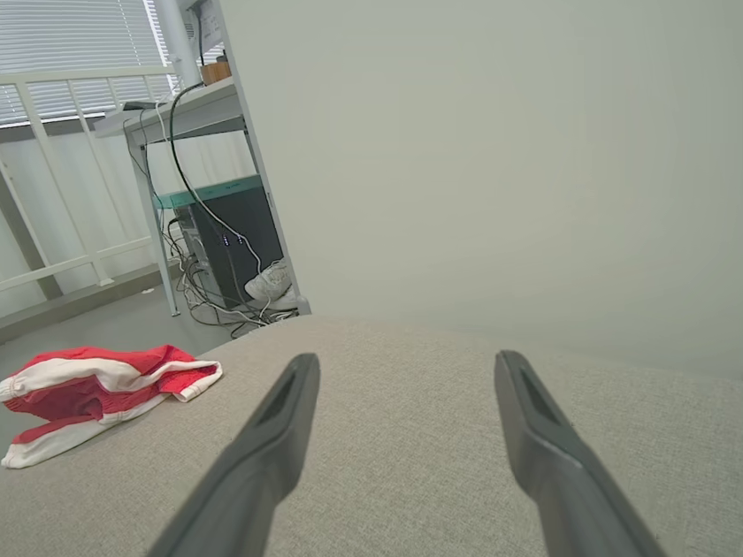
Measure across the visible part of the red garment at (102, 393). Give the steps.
Physical size ≈ 7.7 cm
Edge pixels: (83, 347), (114, 423)
Apparent size = √((114 − 83)² + (423 − 347)²) = 82 px
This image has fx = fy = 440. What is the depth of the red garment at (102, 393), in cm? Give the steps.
Distance from the camera = focal length × physical size / apparent size = 440 × 7.7 / 82 = 41.3 cm
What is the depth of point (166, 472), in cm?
33.5
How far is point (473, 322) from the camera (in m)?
0.792
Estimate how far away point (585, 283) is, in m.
0.640
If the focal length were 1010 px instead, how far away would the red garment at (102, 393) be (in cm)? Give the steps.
Distance from the camera = focal length × physical size / apparent size = 1010 × 7.7 / 82 = 94.8 cm
